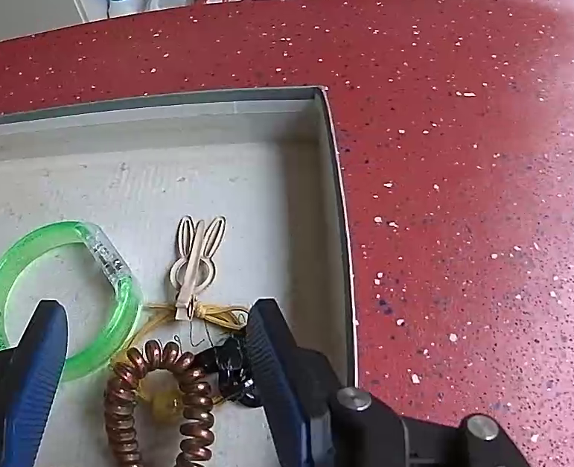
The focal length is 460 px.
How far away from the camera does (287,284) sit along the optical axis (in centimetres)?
19.2

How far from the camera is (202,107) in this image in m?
0.215

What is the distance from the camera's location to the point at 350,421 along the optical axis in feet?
0.262

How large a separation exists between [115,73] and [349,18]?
0.169 metres

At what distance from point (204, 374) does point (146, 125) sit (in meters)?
0.131

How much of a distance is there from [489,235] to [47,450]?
0.215 metres

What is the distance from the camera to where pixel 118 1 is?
0.938 m

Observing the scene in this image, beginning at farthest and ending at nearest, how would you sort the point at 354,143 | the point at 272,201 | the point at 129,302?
1. the point at 354,143
2. the point at 272,201
3. the point at 129,302

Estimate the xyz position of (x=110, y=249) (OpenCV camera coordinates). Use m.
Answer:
(-0.075, 0.007, 0.185)

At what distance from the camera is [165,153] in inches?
9.14

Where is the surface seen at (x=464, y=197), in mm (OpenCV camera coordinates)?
(90, -16, 217)

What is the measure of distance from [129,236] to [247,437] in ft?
0.352

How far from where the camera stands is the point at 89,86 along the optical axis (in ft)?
0.896

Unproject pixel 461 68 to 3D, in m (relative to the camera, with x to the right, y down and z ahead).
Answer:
(0.117, -0.099, 0.266)

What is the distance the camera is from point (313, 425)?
3.13 inches

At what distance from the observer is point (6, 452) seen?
2.40 inches

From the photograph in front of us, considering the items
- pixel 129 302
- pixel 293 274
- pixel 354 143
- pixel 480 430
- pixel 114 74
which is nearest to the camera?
pixel 480 430

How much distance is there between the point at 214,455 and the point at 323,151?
13.6 cm

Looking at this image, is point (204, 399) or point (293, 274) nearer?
point (204, 399)

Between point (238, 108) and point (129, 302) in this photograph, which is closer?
point (129, 302)

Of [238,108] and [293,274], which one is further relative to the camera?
[238,108]

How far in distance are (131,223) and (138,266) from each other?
0.024 metres

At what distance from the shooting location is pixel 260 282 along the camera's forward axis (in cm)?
19.2
